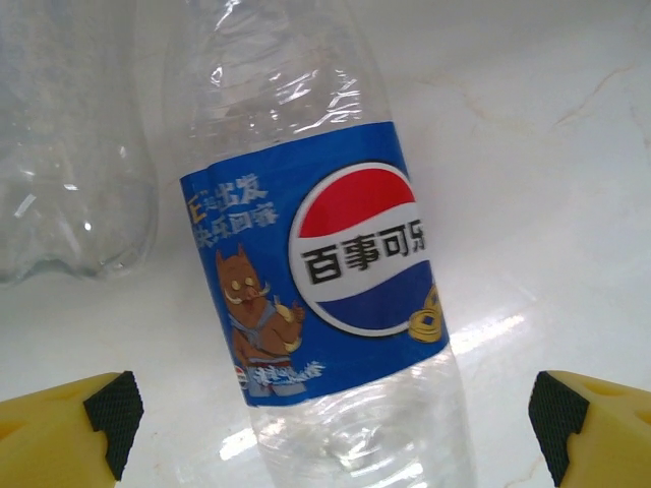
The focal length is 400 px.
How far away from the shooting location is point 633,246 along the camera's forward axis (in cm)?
18.1

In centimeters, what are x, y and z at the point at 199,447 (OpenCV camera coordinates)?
(-5.2, 8.5, 16.4)

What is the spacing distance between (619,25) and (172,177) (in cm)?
20.4

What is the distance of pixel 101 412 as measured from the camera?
8.2 cm

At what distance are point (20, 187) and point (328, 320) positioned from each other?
129 mm

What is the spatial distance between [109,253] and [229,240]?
0.065m

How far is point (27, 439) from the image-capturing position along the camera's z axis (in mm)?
64

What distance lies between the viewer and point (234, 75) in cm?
15.8

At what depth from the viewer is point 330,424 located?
6.69 inches

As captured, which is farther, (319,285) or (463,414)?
(463,414)

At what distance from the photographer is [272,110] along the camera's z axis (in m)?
0.160

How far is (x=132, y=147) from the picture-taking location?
0.155 metres

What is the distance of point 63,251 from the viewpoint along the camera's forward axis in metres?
0.154

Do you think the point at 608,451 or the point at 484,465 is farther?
the point at 484,465

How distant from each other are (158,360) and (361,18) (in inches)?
6.36

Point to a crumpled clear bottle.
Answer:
(71, 153)

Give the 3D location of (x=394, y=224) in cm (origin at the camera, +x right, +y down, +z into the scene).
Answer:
(2.1, -0.6, 12.5)

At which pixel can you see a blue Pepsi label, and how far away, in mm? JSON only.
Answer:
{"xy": [315, 273], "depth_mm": 120}

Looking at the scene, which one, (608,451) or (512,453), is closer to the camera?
(608,451)
